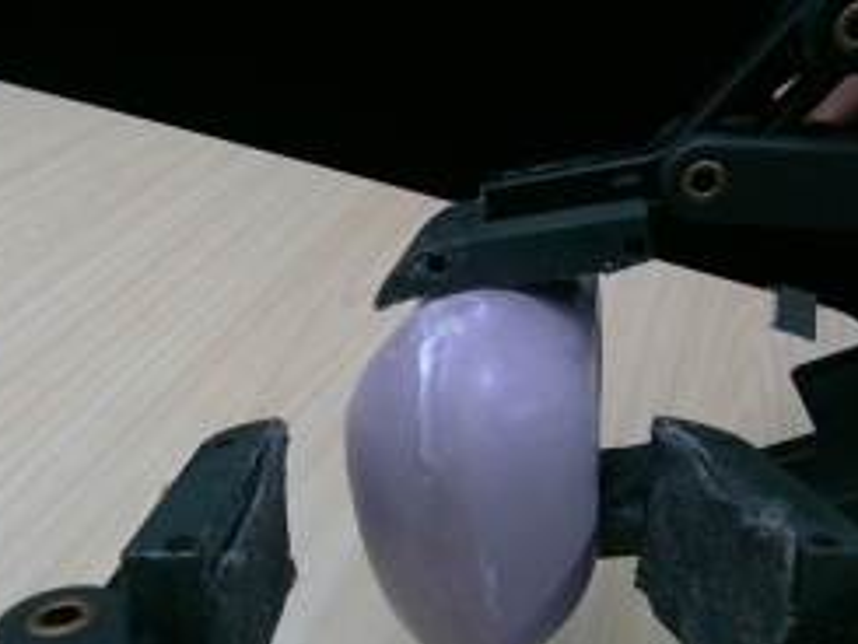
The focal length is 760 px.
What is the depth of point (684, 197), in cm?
8.4
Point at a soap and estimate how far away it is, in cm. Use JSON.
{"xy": [478, 474], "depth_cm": 7.2}
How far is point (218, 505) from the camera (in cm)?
9.4
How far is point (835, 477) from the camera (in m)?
0.099
